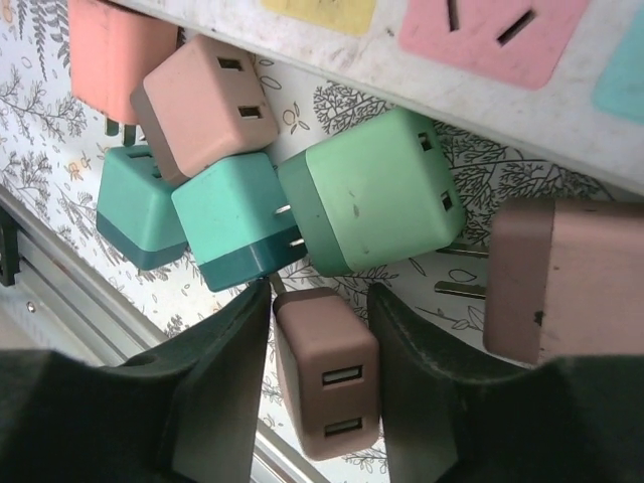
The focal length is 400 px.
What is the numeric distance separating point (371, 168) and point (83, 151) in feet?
0.652

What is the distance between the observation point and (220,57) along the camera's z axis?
135 millimetres

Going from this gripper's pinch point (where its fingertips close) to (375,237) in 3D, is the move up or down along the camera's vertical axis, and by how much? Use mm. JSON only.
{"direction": "up", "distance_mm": 20}

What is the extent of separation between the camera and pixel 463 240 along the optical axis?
5.01 inches

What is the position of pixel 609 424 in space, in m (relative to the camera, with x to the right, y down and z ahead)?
(0.023, 0.015, 0.031)

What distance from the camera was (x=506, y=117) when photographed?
0.084 meters

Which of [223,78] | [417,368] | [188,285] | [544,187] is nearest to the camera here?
[417,368]

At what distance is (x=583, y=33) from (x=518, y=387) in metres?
0.068

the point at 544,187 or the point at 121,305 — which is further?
the point at 121,305

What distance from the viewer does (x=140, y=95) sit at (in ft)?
0.491

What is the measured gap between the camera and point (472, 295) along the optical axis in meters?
0.131

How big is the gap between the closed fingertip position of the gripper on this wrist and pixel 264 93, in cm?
7.8

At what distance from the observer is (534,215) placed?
0.296 ft

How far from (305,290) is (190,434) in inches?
3.15

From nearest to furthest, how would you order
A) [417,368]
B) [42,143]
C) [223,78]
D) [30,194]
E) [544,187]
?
1. [417,368]
2. [544,187]
3. [223,78]
4. [42,143]
5. [30,194]

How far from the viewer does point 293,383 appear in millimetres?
117

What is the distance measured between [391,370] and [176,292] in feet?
0.512

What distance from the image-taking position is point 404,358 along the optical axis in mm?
86

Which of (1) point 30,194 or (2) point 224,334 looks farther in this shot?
(1) point 30,194

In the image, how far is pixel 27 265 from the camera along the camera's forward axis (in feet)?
1.059

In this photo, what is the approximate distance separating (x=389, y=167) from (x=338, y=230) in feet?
0.083

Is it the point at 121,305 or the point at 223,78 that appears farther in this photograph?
the point at 121,305

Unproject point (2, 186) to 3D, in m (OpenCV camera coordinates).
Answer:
(-0.249, -0.041, 0.303)

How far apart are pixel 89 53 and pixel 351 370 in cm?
15.7

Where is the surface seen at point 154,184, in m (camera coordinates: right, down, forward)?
(-0.072, -0.023, 0.167)

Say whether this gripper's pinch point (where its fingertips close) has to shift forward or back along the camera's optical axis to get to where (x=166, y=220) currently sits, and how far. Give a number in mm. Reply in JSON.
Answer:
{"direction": "forward", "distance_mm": 23}

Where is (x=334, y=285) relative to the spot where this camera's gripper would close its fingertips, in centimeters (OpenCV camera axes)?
(0.6, -0.1, 1.1)
